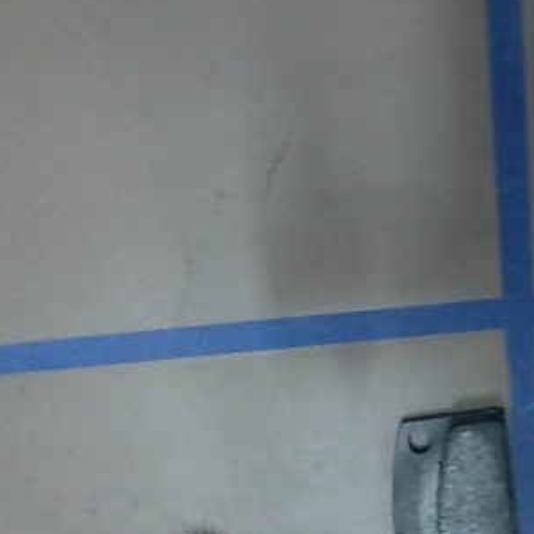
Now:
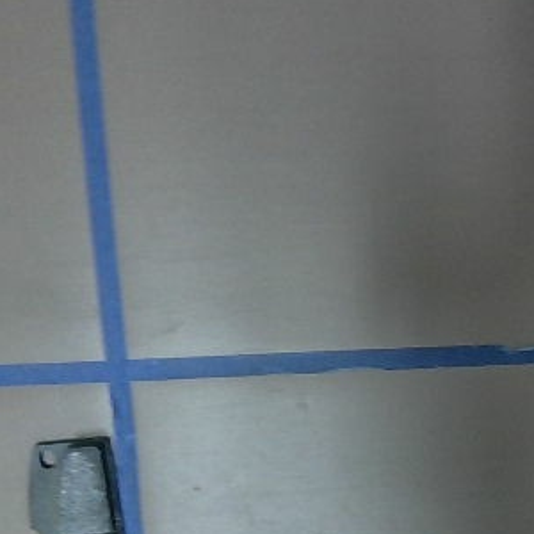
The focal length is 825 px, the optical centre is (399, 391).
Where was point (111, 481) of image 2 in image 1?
[510, 468]
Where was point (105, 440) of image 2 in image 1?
[500, 411]
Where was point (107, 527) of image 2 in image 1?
[506, 531]
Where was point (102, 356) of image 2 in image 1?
[499, 291]
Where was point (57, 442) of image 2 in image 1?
[432, 416]
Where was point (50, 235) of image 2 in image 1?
[429, 112]
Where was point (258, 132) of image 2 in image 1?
out of view
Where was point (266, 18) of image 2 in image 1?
out of view
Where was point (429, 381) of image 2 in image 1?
out of view
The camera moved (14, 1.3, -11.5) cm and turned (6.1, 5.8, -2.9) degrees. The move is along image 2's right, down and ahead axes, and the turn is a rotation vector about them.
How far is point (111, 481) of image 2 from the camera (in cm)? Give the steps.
Same point in image 1: (510, 468)
Lens distortion: small
With the camera's turn undone = (510, 468) rotated by (-6.1, -5.8, 2.9) degrees = (421, 560)
Shift in x = 421 - 111 = 310 px
Pixels from centre = 421 - 399 = 22 px
Depth = (focal length * move right - pixels from centre * move ahead) / shift = (825 * 14 - 22 * (-11.5)) / 310 = (11550 - (-253)) / 310 = 11803 / 310 = 38.1 cm
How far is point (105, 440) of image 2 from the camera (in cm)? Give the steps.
Same point in image 1: (500, 411)
Lens distortion: small
With the camera's turn undone = (500, 411) rotated by (-6.1, -5.8, 2.9) degrees = (413, 502)
Shift in x = 413 - 105 = 308 px
Pixels from centre = 413 - 399 = 14 px
Depth = (focal length * move right - pixels from centre * move ahead) / shift = (825 * 14 - 14 * (-11.5)) / 308 = (11550 - (-161)) / 308 = 11711 / 308 = 38.0 cm
